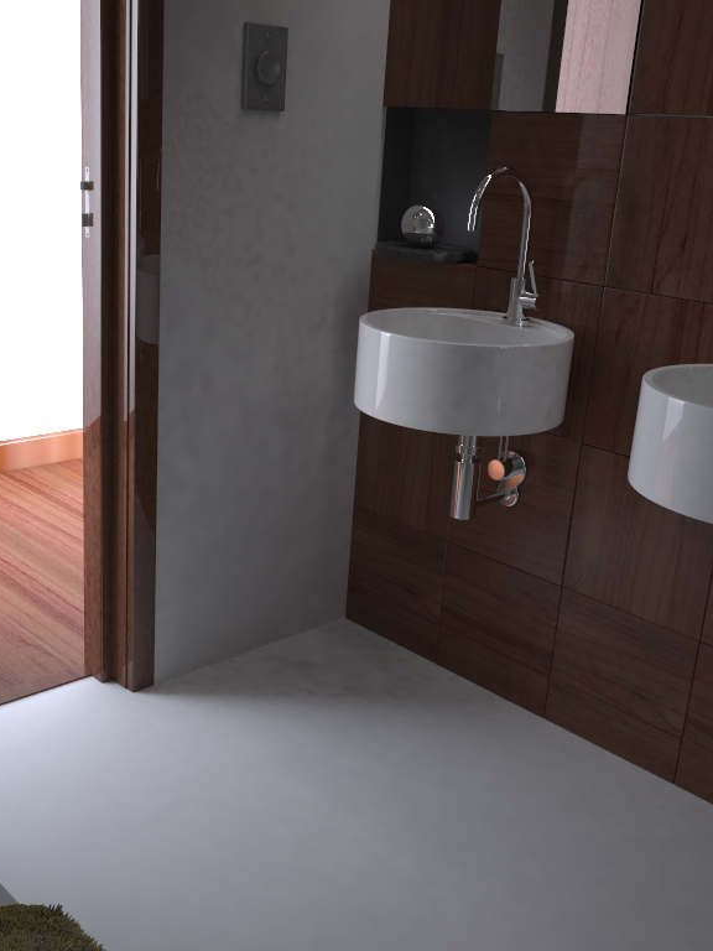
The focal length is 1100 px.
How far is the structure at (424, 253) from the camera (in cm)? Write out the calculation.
Edge pixels: (374, 249), (475, 256)
True size ≈ 22.7 cm
Size in the image = √((475 - 374)² + (256 - 249)²) = 101 px
Distance from the camera = focal length · true size / size in the image = 1100 · 22.7 / 101 = 247.2 cm
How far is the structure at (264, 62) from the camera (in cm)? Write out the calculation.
Edge pixels: (266, 24), (262, 110)
True size ≈ 17.5 cm
Size in the image = √((266 - 262)² + (110 - 24)²) = 86 px
Distance from the camera = focal length · true size / size in the image = 1100 · 17.5 / 86 = 223.8 cm
